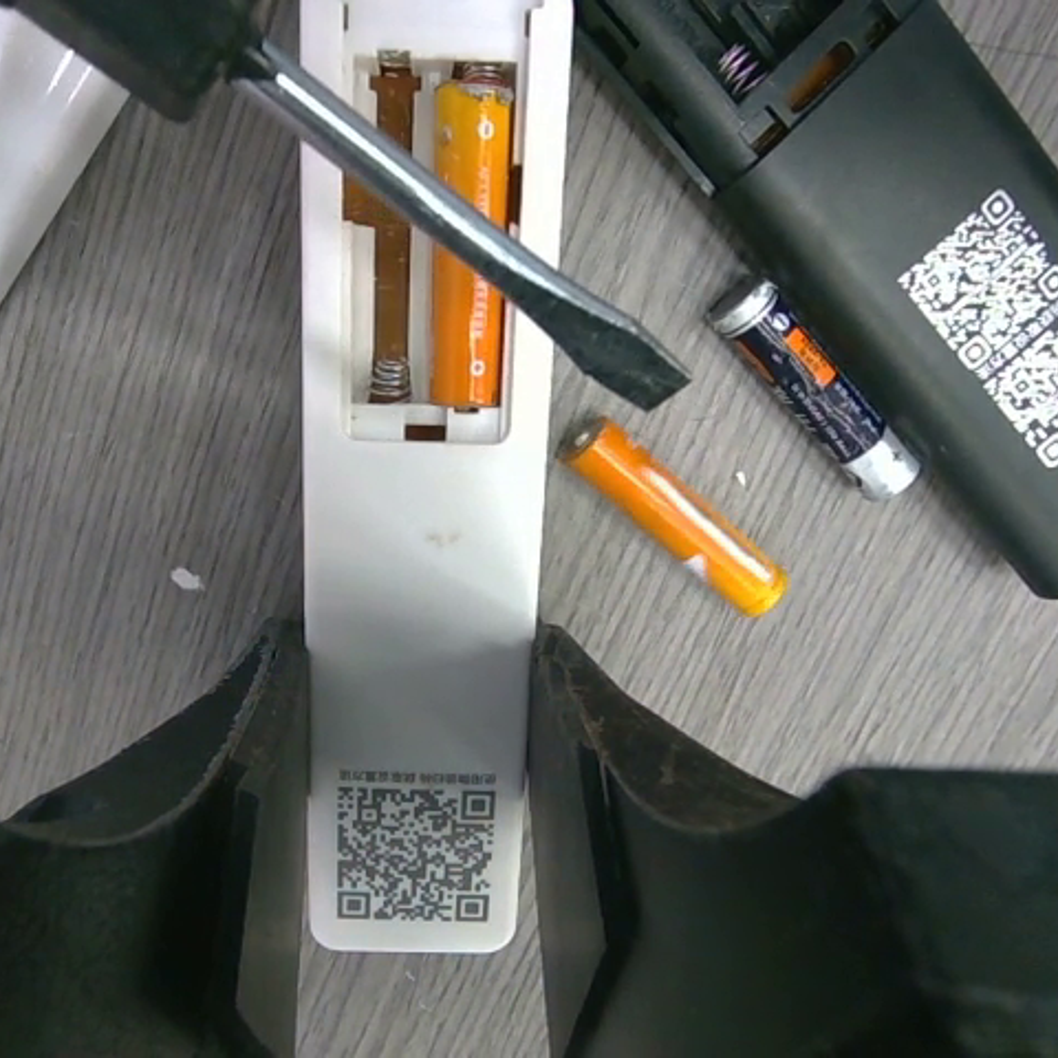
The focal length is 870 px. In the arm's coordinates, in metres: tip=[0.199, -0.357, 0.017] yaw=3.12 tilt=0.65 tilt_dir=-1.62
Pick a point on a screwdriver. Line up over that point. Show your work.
Screwdriver: pixel (162, 49)
Going straight down, the gripper lands at: (421, 639)
Gap right in the image ≈ -0.016 m
Gap up in the image ≈ 0.069 m
Image right, in the arm's axes = (cos(yaw), sin(yaw)) = (cos(3.12), sin(3.12)) = (-1.000, 0.022)
Image up, in the arm's axes = (-sin(yaw), cos(yaw)) = (-0.022, -1.000)
Move = gap right × image right + gap up × image up = -0.016 × (-1.000, 0.022) + 0.069 × (-0.022, -1.000) = (0.014, -0.069) m
Target = tip + move = (0.199, -0.357) + (0.014, -0.069) = (0.213, -0.426) m
Length of the move = √(0.014² + (-0.069)²) = 0.070 m
Lined up to begin with (within 0.02 m)? 0.070 ≥ 0.02, so no
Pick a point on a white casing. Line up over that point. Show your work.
White casing: pixel (422, 527)
Going straight down, the gripper lands at: (421, 639)
Gap right in the image ≈ 0.000 m
Gap up in the image ≈ 0.024 m
Image right, in the arm's axes = (cos(yaw), sin(yaw)) = (cos(3.12), sin(3.12)) = (-1.000, 0.022)
Image up, in the arm's axes = (-sin(yaw), cos(yaw)) = (-0.022, -1.000)
Move = gap right × image right + gap up × image up = 0.000 × (-1.000, 0.022) + 0.024 × (-0.022, -1.000) = (-0.001, -0.024) m
Target = tip + move = (0.199, -0.357) + (-0.001, -0.024) = (0.198, -0.381) m
Length of the move = √((-0.001)² + (-0.024)²) = 0.024 m
Lined up to begin with (within 0.02 m)? 0.024 ≥ 0.02, so no
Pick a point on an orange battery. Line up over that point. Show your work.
Orange battery: pixel (666, 508)
Going straight down, the gripper lands at: (421, 639)
Gap right in the image ≈ 0.040 m
Gap up in the image ≈ 0.024 m
Image right, in the arm's axes = (cos(yaw), sin(yaw)) = (cos(3.12), sin(3.12)) = (-1.000, 0.022)
Image up, in the arm's axes = (-sin(yaw), cos(yaw)) = (-0.022, -1.000)
Move = gap right × image right + gap up × image up = 0.040 × (-1.000, 0.022) + 0.024 × (-0.022, -1.000) = (-0.041, -0.023) m
Target = tip + move = (0.199, -0.357) + (-0.041, -0.023) = (0.158, -0.380) m
Length of the move = √((-0.041)² + (-0.023)²) = 0.047 m
Lined up to begin with (within 0.02 m)? 0.047 ≥ 0.02, so no
